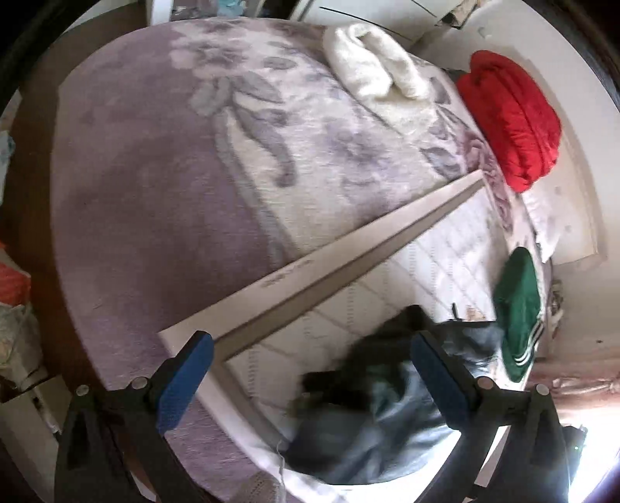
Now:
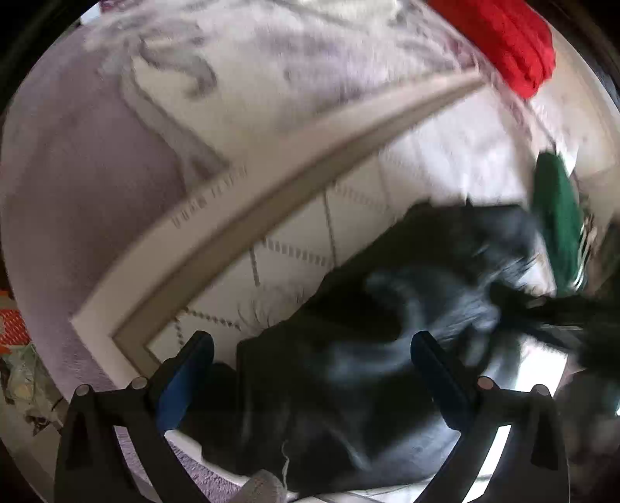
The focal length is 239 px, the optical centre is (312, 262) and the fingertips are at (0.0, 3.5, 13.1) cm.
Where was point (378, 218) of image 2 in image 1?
[379, 306]
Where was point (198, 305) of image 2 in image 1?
[268, 342]
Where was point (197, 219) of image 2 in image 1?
[275, 287]
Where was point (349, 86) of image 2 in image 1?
[381, 201]
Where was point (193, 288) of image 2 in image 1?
[267, 331]
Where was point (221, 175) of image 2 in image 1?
[295, 261]
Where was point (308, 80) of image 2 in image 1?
[356, 191]
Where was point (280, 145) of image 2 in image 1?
[333, 245]
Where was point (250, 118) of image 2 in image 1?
[317, 218]
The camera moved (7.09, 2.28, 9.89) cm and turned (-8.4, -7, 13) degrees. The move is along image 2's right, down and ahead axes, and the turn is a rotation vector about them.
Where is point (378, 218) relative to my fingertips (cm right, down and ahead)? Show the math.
Same point in image 1: (379, 306)
Lens distortion: small
With the camera's turn undone = (379, 306) rotated by (8.4, 7, -13) degrees = (415, 252)
Disparity in x = 415 - 378 = 37 px
Pixels from centre = 415 - 312 = 103 px
Depth = (focal length * move right - pixels from centre * move ahead) / disparity = (239 * 7.09 - 103 * 9.89) / 37 = (1694.51 - 1018.67) / 37 = 675.84 / 37 = 18.3 cm
Right of the camera: about 5.3 cm
Down from the camera: about -3.5 cm
Offset = (right, down, depth) - fingertips = (5.3, -3.5, 18.3) - (0.0, 3.5, 13.1) = (5.3, -7.0, 5.2) cm
Would the fingertips close on that exact spot? no
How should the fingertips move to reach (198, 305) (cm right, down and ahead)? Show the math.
Same point in image 1: (268, 342)
Lens distortion: small
With the camera's turn undone = (268, 342) rotated by (8.4, 7, -13) degrees = (313, 308)
Disparity in x = 313 - 198 = 115 px
Pixels from centre = 313 - 312 = 1 px
Depth = (focal length * move right - pixels from centre * move ahead) / disparity = (239 * 7.09 - 1 * 9.89) / 115 = (1694.51 - 9.89) / 115 = 1684.62 / 115 = 14.6 cm
Right of the camera: about -7.6 cm
Down from the camera: about 2.9 cm
Offset = (right, down, depth) - fingertips = (-7.6, 2.9, 14.6) - (0.0, 3.5, 13.1) = (-7.6, -0.6, 1.5) cm
Would the fingertips close on that exact spot? no
